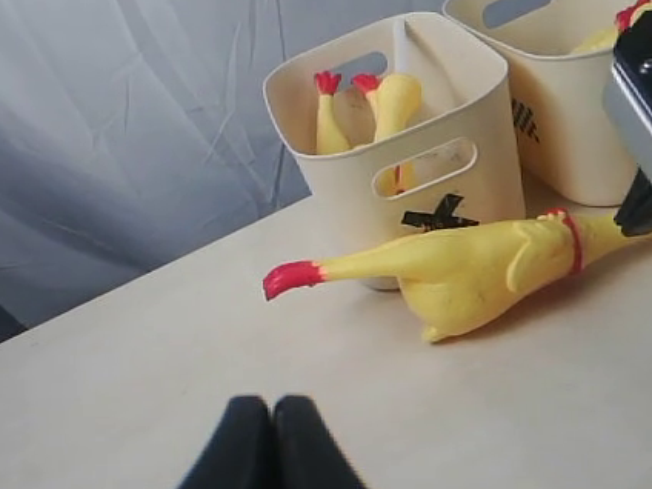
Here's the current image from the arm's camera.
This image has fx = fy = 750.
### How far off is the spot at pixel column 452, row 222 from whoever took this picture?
60.6 centimeters

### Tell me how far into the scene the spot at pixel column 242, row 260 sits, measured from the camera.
76.3 centimeters

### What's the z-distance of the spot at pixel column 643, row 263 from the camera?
58.4 centimeters

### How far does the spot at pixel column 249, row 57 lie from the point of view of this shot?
87.6 centimeters

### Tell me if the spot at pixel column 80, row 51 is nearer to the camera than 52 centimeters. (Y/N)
N

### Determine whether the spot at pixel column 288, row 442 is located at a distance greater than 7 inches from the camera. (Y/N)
N

